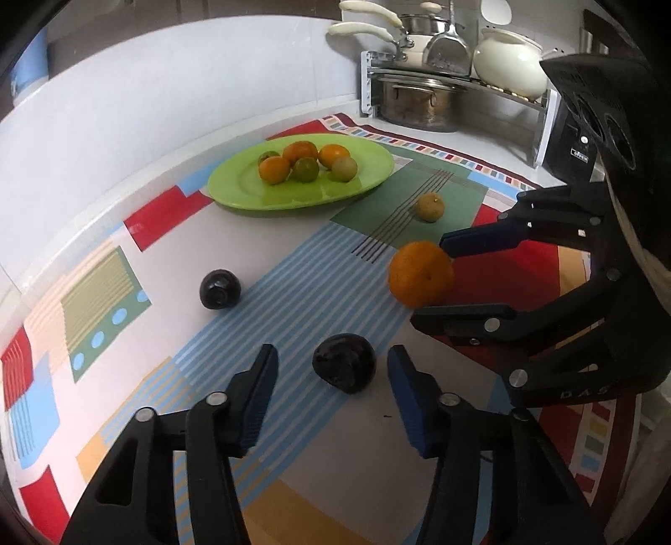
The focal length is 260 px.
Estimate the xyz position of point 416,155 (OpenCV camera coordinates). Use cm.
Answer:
(12.3, -18.9, 32.8)

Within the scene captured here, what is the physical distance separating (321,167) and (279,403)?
0.857 ft

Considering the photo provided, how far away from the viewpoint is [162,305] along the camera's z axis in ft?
0.549

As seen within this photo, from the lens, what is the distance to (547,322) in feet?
0.231

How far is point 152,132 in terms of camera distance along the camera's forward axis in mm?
224

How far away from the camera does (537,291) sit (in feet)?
0.515

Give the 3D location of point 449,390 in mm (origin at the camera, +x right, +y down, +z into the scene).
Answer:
(62, 57, 119)

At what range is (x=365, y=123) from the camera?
0.462 meters

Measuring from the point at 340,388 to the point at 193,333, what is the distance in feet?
0.343

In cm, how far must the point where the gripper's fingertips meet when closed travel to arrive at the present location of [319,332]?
2.1

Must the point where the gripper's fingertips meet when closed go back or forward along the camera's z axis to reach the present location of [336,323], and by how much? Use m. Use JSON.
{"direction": "forward", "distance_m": 0.022}

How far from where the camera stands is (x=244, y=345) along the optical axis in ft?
0.475

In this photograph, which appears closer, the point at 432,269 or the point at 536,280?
the point at 432,269

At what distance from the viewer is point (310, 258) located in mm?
191

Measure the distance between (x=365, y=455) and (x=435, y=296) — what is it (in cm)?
9.1

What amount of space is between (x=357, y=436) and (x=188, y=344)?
4.59 inches

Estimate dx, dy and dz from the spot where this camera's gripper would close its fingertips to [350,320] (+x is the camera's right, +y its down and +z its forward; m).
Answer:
(0.011, -0.013, 0.023)

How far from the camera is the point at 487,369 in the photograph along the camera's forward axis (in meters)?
0.124

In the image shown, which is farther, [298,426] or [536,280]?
[536,280]

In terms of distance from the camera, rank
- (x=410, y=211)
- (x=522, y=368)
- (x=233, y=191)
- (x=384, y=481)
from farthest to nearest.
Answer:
(x=233, y=191) → (x=410, y=211) → (x=384, y=481) → (x=522, y=368)

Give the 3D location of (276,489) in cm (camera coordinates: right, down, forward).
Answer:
(-2.6, 9.6, 9.1)

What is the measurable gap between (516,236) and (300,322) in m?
0.142

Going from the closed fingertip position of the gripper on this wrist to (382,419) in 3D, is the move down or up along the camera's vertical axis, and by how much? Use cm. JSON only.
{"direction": "down", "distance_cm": 3.2}

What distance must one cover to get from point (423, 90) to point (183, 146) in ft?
1.403

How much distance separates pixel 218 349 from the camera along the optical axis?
0.469 feet

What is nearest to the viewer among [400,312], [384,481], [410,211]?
[384,481]

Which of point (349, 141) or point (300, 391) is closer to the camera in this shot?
point (300, 391)
